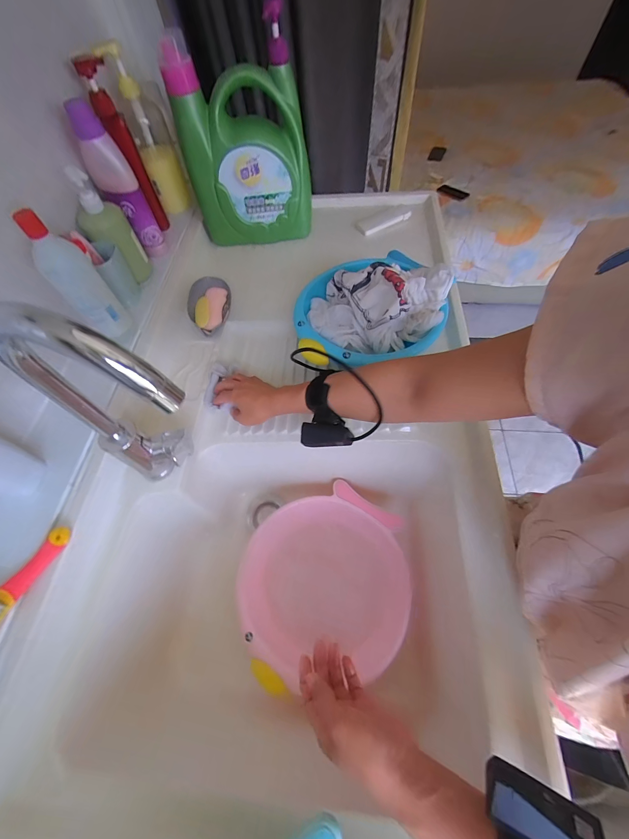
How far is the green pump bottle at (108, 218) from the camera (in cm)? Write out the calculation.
Edge pixels: (65, 173), (147, 256)
Actual size: about 21.1 cm
Size in the image = sqrt((147 - 65)^2 + (256 - 173)^2) = 117 px
Focal length: about 310 px
Depth = focal length * actual size / size in the image = 310 * 21.1 / 117 = 55.9 cm
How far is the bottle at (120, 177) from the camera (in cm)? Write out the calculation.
Edge pixels: (68, 99), (158, 252)
Actual size: about 32.8 cm
Size in the image = sqrt((158 - 68)^2 + (252 - 99)^2) = 178 px
Depth = focal length * actual size / size in the image = 310 * 32.8 / 178 = 57.1 cm
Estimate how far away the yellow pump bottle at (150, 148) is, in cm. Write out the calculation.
Edge pixels: (112, 40), (188, 210)
Actual size: about 39.2 cm
Size in the image = sqrt((188 - 112)^2 + (210 - 40)^2) = 186 px
Depth = focal length * actual size / size in the image = 310 * 39.2 / 186 = 65.3 cm
